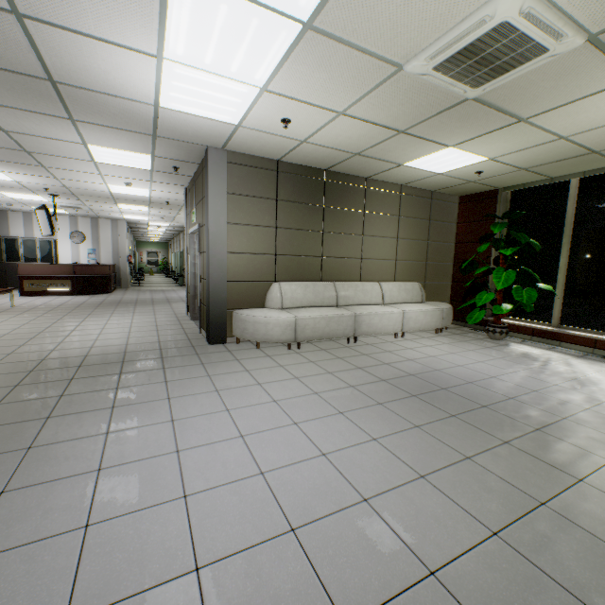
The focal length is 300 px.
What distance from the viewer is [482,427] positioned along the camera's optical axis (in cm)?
280

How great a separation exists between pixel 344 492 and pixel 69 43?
4.22 m

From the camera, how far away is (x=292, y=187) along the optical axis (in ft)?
18.5

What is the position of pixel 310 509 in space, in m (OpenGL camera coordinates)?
(0.05, -1.23, -1.81)

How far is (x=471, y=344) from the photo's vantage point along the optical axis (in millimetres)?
5895

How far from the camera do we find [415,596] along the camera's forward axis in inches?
52.8

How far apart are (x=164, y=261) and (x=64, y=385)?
101 feet

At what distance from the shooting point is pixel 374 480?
2061 millimetres

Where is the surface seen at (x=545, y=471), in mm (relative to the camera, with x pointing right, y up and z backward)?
(1782, -1235, -2215)

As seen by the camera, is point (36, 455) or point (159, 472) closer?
point (159, 472)

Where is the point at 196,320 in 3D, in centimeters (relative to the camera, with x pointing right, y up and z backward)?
(-260, -45, -738)

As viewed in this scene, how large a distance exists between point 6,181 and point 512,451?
11.4 m

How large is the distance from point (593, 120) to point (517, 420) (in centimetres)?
373

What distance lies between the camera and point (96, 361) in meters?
4.26

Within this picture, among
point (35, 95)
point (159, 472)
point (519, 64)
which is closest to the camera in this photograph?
point (159, 472)

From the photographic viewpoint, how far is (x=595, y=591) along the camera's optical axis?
4.56 ft

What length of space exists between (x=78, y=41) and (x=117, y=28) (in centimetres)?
45

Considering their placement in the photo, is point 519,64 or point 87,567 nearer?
point 87,567

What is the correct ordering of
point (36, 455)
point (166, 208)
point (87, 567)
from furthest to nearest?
point (166, 208), point (36, 455), point (87, 567)

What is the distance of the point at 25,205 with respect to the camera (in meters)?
11.2

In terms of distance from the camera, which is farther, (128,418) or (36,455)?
(128,418)

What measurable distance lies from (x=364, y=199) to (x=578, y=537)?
5887mm

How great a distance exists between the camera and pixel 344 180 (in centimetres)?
614
